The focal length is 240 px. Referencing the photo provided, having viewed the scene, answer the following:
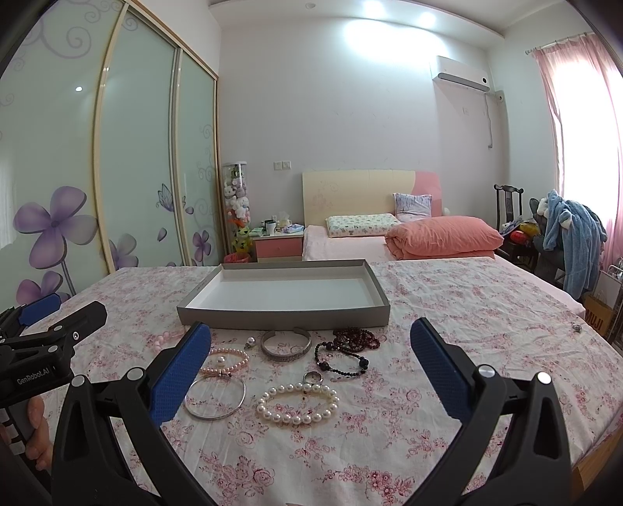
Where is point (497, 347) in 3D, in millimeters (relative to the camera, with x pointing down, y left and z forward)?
(129, -252, 233)

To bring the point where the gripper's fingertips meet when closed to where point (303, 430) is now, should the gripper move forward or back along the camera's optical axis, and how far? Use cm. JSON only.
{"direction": "forward", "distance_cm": 4.6}

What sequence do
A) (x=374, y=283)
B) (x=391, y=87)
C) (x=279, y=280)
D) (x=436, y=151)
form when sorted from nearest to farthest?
(x=374, y=283)
(x=279, y=280)
(x=391, y=87)
(x=436, y=151)

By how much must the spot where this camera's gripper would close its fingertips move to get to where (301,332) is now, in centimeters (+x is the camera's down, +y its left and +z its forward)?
(7.5, 1.4, 19.4)

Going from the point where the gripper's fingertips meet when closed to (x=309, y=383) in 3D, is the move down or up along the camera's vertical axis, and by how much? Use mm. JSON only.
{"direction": "down", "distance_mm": 103}

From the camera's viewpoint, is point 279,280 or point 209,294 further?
point 279,280

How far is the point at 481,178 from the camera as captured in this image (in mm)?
2312

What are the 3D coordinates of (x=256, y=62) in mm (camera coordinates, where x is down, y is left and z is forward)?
(-2098, 600, 1993)

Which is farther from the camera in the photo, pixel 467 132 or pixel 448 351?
pixel 467 132

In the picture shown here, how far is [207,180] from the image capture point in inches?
81.96

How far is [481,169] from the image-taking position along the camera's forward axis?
7.481ft

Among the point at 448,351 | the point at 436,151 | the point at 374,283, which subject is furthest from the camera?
the point at 436,151

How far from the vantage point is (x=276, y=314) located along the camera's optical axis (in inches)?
12.70

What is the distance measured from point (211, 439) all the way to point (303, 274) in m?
0.387

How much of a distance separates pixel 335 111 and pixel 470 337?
2474 millimetres

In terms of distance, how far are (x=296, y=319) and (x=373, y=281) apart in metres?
0.176

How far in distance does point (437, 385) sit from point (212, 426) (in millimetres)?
209

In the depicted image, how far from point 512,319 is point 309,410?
0.347m

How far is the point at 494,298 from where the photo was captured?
1.162ft

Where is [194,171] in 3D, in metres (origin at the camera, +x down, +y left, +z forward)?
(-0.708, 1.008, 1.829)

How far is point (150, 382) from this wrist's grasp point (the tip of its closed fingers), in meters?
0.090

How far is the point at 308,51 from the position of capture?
1956mm

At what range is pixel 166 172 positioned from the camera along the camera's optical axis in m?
1.433

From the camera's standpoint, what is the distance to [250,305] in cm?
40.8

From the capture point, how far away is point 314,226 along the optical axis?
240.6 centimetres

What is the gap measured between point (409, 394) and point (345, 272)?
32.8 cm

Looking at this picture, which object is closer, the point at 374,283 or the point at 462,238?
the point at 374,283
